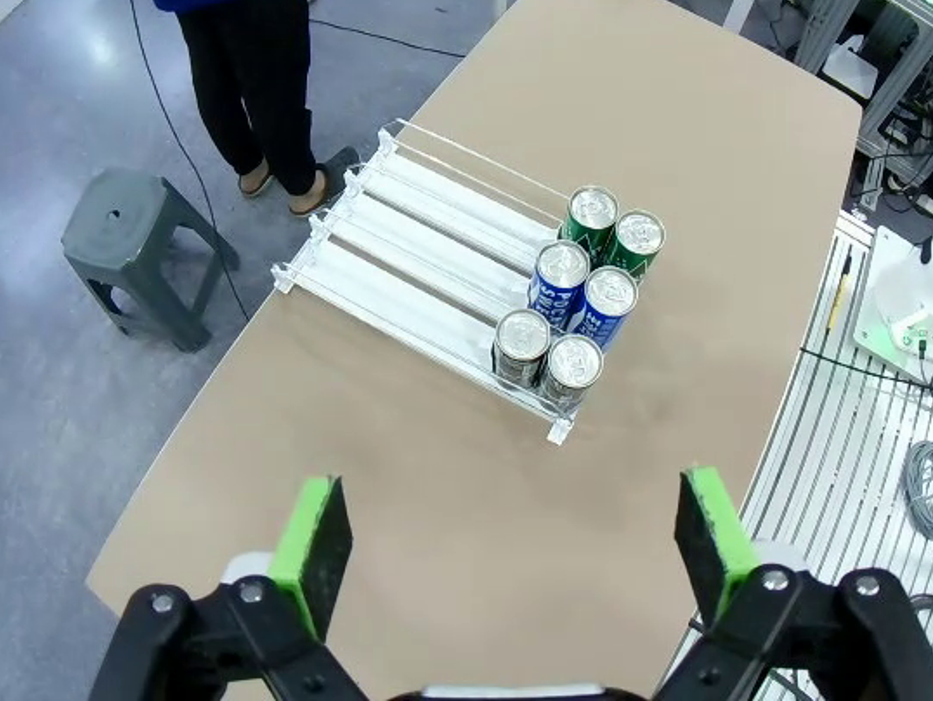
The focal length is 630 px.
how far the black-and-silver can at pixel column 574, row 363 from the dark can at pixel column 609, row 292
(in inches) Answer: 2.9 inches.
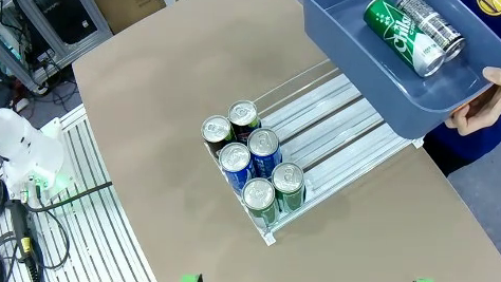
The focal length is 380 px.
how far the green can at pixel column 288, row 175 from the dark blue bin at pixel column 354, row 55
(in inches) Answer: 8.5 inches.
